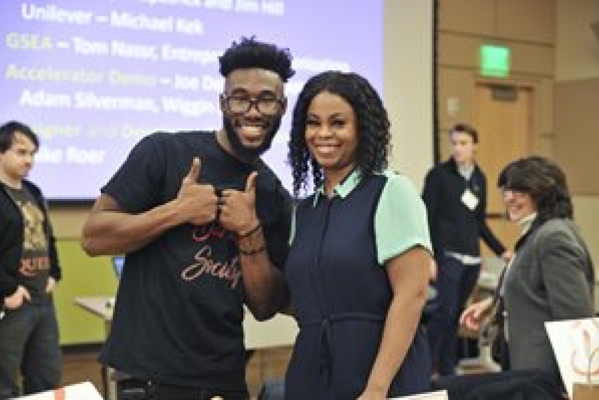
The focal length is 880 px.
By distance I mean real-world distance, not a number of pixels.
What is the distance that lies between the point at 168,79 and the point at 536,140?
3977 mm

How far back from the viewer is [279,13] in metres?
5.93

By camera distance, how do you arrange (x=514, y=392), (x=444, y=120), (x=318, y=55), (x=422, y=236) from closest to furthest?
(x=422, y=236) < (x=514, y=392) < (x=318, y=55) < (x=444, y=120)

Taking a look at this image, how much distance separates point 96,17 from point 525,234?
3.31m

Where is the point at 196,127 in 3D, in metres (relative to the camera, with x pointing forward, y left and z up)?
(5.50, 0.64, 0.45)

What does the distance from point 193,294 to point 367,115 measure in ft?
1.60

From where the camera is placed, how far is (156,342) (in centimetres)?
173

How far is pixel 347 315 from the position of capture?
164cm

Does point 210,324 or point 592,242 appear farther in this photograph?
point 592,242

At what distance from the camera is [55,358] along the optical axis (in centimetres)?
407

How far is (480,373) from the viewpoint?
2.62 meters

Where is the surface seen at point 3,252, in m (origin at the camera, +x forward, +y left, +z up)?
(3.73, 1.25, -0.22)

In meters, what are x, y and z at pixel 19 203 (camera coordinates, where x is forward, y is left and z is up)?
(3.94, 1.25, -0.01)

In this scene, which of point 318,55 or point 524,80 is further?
point 524,80

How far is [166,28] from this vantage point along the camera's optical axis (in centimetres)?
545

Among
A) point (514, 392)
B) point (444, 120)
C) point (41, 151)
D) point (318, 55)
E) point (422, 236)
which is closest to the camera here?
point (422, 236)

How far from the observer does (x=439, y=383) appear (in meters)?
2.49

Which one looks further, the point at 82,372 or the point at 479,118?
the point at 479,118

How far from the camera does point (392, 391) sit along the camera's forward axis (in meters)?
1.63

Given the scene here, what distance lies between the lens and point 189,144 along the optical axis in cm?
181

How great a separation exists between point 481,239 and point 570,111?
2268 millimetres

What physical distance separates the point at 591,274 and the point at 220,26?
3530 millimetres

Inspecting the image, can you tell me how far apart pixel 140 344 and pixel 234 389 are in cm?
21
